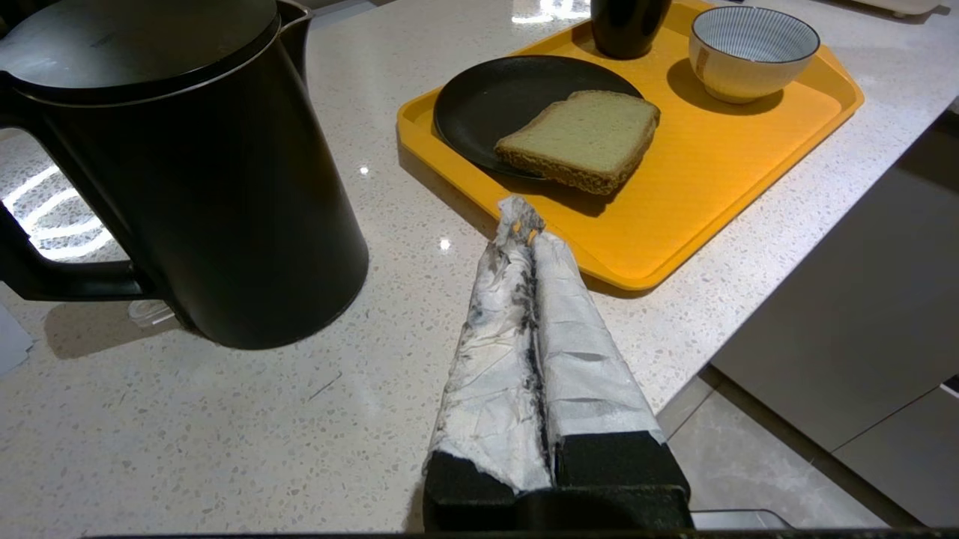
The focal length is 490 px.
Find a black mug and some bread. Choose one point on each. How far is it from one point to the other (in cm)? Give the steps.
Black mug: pixel (625, 26), depth: about 51.8 cm
Bread: pixel (581, 138), depth: about 40.1 cm
Gap across the image: about 17.1 cm
Depth gap = 51.8 - 40.1 = 11.7 cm
Distance = sqrt(gap across the image^2 + depth gap^2) = sqrt(17.1^2 + 11.7^2) = 20.7 cm
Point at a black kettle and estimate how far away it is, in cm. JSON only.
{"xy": [180, 165], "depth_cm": 21.8}
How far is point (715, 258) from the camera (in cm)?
36.6
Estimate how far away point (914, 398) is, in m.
0.783
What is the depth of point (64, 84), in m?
0.188
